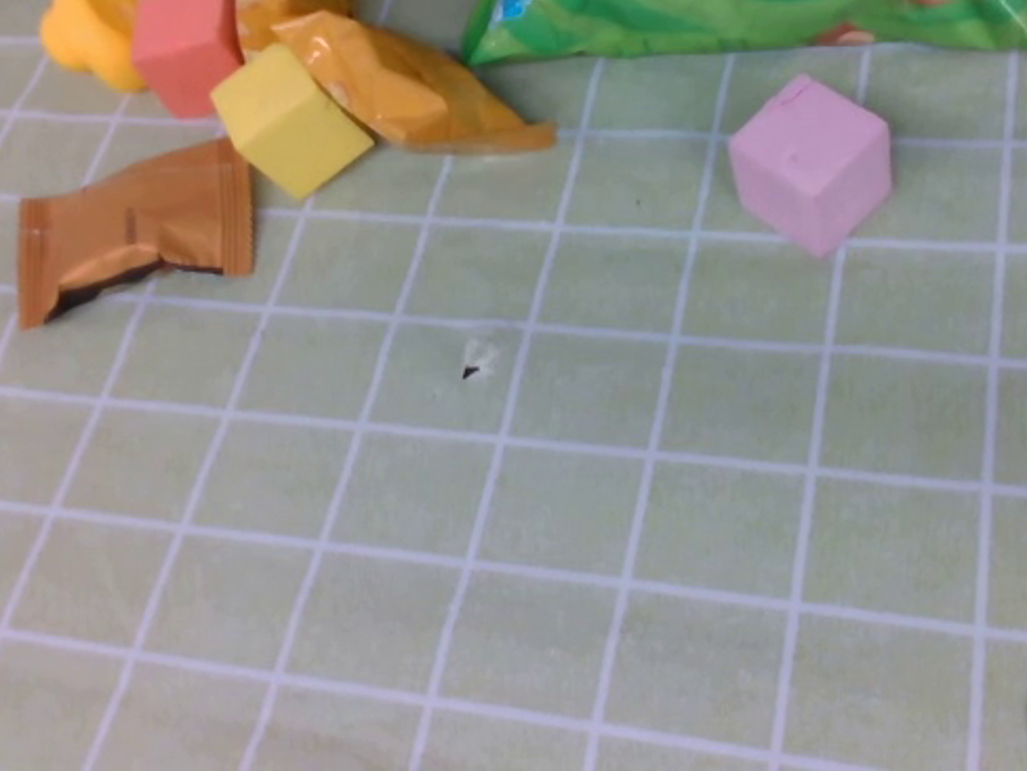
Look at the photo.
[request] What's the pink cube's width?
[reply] roughly 4.8 centimetres
